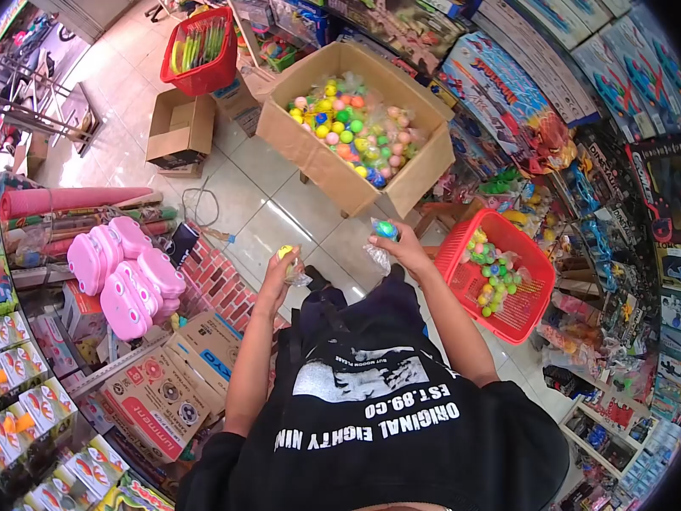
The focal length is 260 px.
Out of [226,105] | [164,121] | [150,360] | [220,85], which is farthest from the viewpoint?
[164,121]

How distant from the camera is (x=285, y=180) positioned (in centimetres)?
148.7

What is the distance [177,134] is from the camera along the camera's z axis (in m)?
1.052

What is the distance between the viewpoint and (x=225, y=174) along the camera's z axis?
1.448 metres

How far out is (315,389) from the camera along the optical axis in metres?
0.295

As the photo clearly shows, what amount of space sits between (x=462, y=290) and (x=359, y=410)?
73.2 cm

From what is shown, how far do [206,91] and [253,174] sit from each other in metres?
0.656

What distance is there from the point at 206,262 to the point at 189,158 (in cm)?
61.2

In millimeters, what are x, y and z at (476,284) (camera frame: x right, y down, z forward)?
(490, 104, 849)

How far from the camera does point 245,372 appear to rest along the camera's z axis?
0.452 m

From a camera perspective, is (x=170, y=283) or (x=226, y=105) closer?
(x=170, y=283)

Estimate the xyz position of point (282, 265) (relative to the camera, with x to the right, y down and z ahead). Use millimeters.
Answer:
(-122, 21, 546)

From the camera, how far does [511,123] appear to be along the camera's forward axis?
52.2 centimetres

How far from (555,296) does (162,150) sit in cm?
238.5

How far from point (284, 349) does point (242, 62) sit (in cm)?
179.2

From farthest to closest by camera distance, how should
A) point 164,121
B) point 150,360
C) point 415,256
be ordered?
point 164,121, point 150,360, point 415,256

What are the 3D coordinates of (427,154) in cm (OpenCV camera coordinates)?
(22.4, -25.7, 60.8)

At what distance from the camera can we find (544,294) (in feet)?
2.178

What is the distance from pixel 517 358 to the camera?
5.177 feet

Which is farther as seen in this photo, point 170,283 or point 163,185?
point 163,185

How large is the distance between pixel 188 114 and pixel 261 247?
1043 millimetres

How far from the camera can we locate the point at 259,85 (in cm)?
146.6

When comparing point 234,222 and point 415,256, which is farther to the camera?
point 234,222
